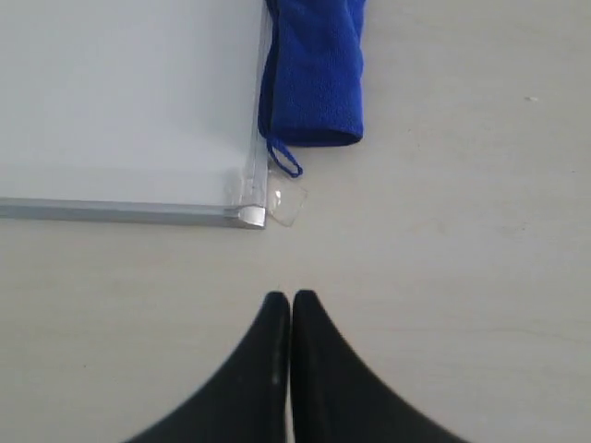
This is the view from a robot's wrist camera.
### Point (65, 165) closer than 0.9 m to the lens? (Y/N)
Y

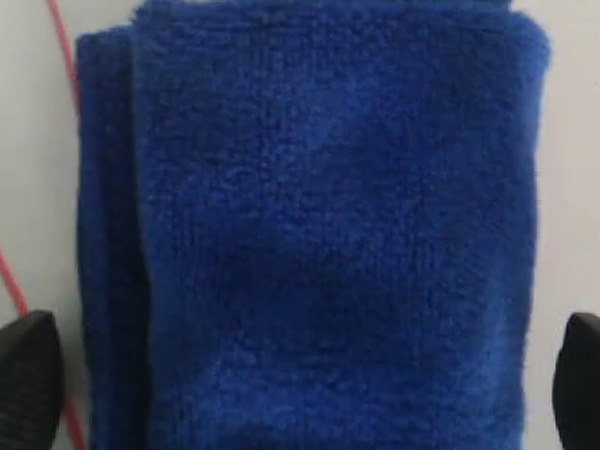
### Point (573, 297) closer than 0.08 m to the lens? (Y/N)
N

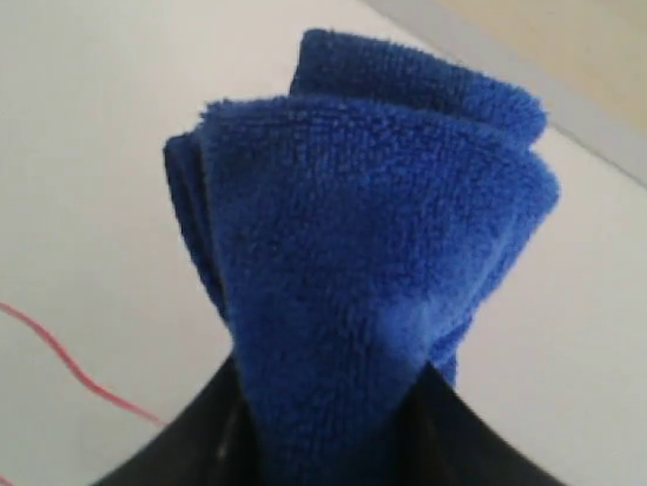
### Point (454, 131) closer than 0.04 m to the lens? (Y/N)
N

